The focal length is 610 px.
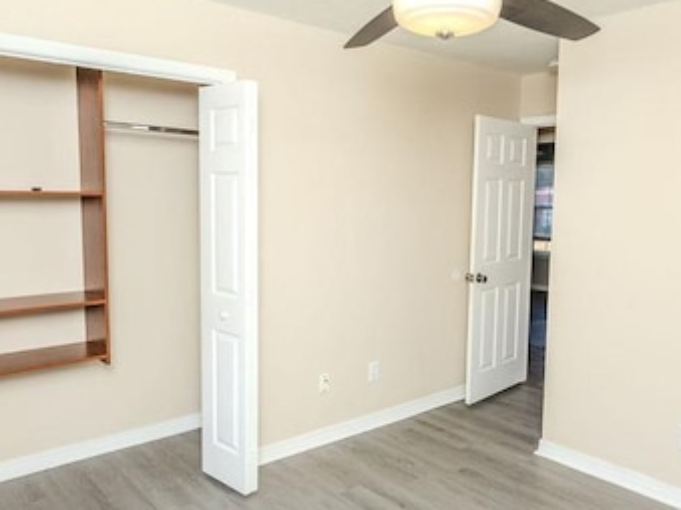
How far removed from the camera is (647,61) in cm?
308

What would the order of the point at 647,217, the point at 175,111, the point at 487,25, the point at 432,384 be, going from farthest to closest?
1. the point at 432,384
2. the point at 175,111
3. the point at 647,217
4. the point at 487,25

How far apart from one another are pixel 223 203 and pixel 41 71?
1.21 metres

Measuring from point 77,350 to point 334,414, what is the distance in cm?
156

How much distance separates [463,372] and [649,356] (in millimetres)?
1683

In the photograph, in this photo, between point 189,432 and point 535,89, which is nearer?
point 189,432

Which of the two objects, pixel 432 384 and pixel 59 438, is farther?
pixel 432 384

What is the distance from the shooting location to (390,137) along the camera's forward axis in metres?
4.01

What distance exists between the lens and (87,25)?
2.85 m

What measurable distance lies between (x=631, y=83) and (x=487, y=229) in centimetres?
145

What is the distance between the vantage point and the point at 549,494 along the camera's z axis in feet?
10.3

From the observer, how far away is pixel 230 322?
3.13 metres

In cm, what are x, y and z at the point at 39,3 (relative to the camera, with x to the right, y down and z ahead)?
(-131, -110, 272)

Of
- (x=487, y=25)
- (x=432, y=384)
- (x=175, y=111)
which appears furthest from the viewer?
(x=432, y=384)

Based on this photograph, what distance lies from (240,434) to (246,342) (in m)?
0.48

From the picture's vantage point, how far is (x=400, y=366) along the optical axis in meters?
4.22

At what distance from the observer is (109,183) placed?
3.50 metres

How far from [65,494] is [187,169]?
6.25 ft

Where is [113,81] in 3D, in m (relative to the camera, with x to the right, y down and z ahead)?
(-1.27, -0.98, 3.48)

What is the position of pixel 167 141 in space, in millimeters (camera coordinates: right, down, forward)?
(-1030, -682, 3706)

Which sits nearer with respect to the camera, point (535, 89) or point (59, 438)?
point (59, 438)

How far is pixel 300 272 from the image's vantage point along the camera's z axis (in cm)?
366

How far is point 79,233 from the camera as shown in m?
3.46
